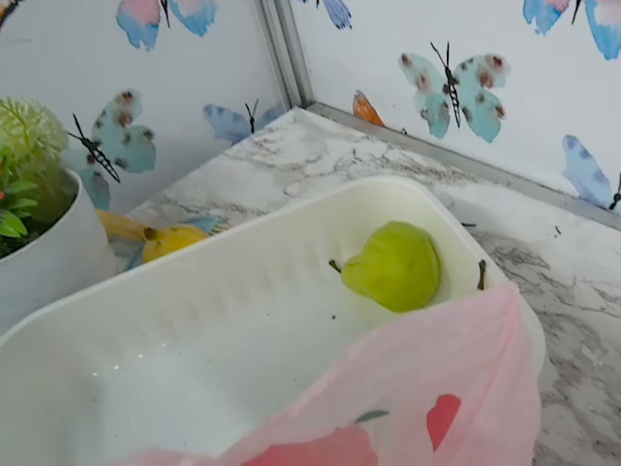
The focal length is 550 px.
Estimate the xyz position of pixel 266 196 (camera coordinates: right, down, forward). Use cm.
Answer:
(-4.3, -3.6, 62.9)

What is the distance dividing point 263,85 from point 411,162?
27.5 cm

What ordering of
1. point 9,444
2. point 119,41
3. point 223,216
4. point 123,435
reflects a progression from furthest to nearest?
point 119,41 → point 223,216 → point 123,435 → point 9,444

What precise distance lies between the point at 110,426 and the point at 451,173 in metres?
0.386

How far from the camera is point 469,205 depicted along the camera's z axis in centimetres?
53.2

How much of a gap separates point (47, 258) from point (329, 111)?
0.434 meters

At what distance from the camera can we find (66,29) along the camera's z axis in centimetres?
64.0

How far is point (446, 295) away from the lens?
43.1cm

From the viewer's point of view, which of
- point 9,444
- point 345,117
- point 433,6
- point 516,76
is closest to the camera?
point 9,444

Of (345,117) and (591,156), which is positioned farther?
(345,117)

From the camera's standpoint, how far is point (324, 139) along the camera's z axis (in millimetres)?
696

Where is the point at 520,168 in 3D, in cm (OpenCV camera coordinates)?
(22.7, -6.5, 57.0)

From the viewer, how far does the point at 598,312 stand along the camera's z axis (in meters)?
0.398

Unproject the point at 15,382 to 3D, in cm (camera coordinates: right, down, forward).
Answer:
(-20.4, 10.0, 42.1)

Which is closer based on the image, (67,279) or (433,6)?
(67,279)

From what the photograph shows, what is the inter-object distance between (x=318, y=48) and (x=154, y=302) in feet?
1.360

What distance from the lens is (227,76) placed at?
2.496 ft

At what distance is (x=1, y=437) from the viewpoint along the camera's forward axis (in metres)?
0.386

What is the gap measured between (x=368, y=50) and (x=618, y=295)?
1.319 feet

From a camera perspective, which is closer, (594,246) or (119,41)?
(594,246)

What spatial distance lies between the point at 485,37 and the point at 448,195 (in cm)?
14.5

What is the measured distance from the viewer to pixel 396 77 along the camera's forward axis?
2.156ft

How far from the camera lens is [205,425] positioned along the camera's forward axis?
1.363 feet
